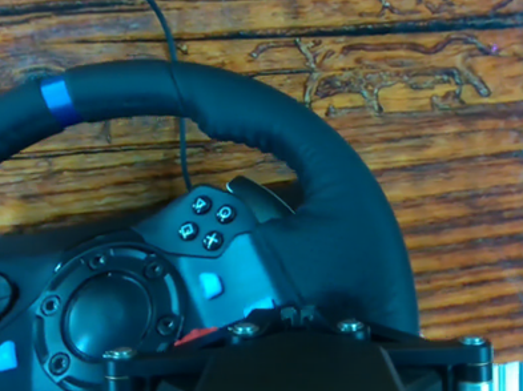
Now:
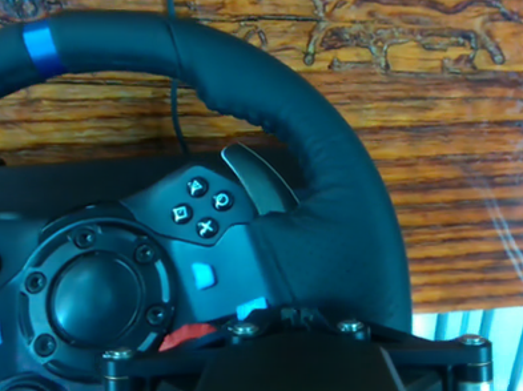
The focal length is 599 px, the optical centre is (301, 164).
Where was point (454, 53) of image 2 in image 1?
[441, 90]
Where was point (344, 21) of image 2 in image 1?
[334, 70]
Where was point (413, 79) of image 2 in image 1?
[406, 118]
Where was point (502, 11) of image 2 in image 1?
[479, 46]
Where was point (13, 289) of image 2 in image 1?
[30, 313]
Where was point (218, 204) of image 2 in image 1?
[222, 216]
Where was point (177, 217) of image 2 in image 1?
[184, 234]
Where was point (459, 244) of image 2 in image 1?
[480, 287]
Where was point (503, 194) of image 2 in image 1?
[515, 229]
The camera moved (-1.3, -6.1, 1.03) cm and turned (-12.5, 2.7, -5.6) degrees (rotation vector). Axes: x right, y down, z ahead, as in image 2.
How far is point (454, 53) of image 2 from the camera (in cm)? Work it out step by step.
Same point in image 1: (441, 90)
Lens distortion: small
Corrected for the turn = (441, 90) rotated by (12.5, -2.7, 5.6) degrees = (431, -33)
Parallax in y = -33 − 53 = -86 px
Pixels from centre = -33 − 164 = -197 px
Depth = (focal length × move down − pixels from centre × move ahead) ÷ parallax = (599 × (-6.1) − (-197) × 1.03) ÷ (-86) = (-3653.9 − (-202.91)) ÷ (-86) = -3450.99 ÷ (-86) = 40.1 cm
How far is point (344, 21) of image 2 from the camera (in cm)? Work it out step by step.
Same point in image 1: (334, 70)
Lens distortion: small
Corrected for the turn = (334, 70) rotated by (12.5, -2.7, 5.6) degrees = (323, -68)
Parallax in y = -68 − 21 = -89 px
Pixels from centre = -68 − 164 = -232 px
Depth = (focal length × move down − pixels from centre × move ahead) ÷ parallax = (599 × (-6.1) − (-232) × 1.03) ÷ (-89) = (-3653.9 − (-238.96)) ÷ (-89) = -3414.94 ÷ (-89) = 38.4 cm
